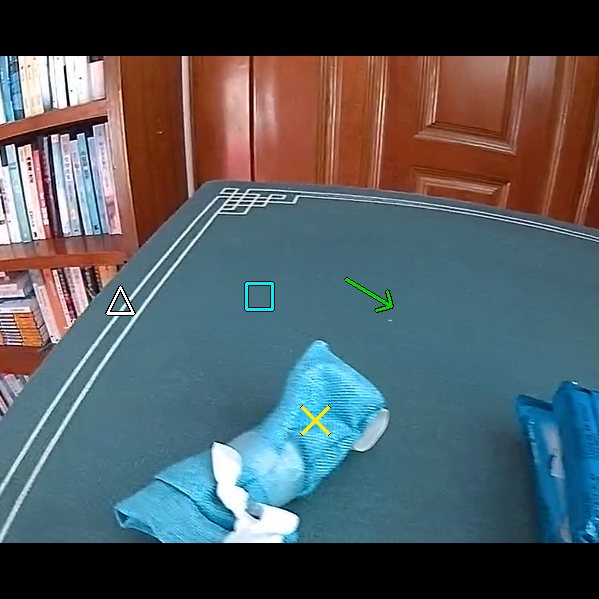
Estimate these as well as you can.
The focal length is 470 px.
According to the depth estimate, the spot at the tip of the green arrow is 30.5 centimetres from the camera.
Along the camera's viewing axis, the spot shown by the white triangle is 31.5 centimetres out.
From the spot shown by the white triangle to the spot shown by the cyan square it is 9.9 centimetres.
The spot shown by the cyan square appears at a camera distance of 31.6 centimetres.
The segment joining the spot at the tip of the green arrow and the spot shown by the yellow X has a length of 14.8 centimetres.
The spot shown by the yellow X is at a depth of 17.4 centimetres.
